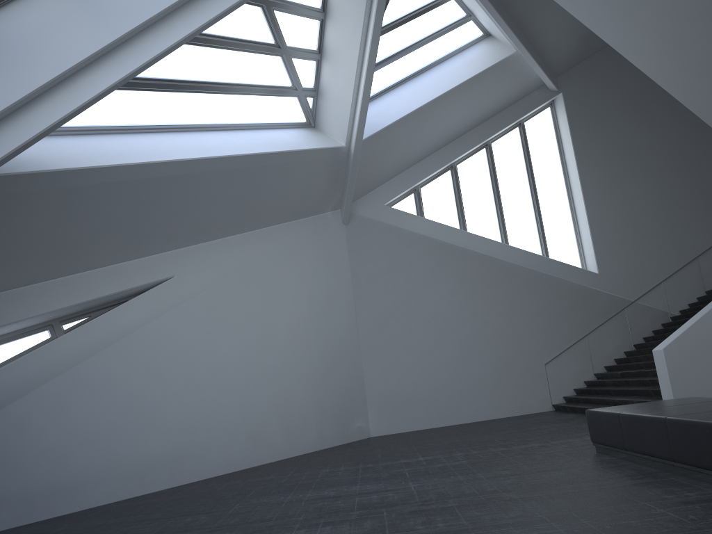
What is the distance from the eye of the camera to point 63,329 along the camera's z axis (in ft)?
32.6

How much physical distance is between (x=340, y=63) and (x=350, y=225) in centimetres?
455

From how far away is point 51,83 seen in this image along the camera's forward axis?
757 cm

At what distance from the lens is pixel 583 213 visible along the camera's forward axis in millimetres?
18817

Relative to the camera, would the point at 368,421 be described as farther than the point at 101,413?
Yes

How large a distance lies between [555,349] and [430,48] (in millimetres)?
8968

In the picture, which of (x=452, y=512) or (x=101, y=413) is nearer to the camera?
(x=452, y=512)

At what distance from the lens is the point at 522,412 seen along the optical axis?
16736 millimetres

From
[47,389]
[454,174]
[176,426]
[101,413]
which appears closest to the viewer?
[47,389]

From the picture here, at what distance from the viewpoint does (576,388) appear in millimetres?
17306

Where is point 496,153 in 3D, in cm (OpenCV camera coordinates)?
(433, -351, 1906)

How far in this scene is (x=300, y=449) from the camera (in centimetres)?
1315

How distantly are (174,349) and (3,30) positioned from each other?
563 centimetres

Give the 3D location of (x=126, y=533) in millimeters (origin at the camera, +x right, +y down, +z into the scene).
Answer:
(-2471, 2876, 6651)

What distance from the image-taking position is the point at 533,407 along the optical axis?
16.9 m

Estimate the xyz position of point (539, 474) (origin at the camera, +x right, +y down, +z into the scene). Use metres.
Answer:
(2.13, 2.41, 7.15)

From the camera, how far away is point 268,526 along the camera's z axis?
20.0ft

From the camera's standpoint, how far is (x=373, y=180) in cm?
1672

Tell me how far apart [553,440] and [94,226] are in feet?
26.8

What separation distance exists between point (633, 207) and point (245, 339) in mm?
13230

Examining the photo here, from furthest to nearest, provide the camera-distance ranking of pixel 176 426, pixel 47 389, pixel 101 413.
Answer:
pixel 176 426 → pixel 101 413 → pixel 47 389

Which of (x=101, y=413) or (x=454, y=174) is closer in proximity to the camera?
(x=101, y=413)

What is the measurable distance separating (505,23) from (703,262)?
33.4 ft
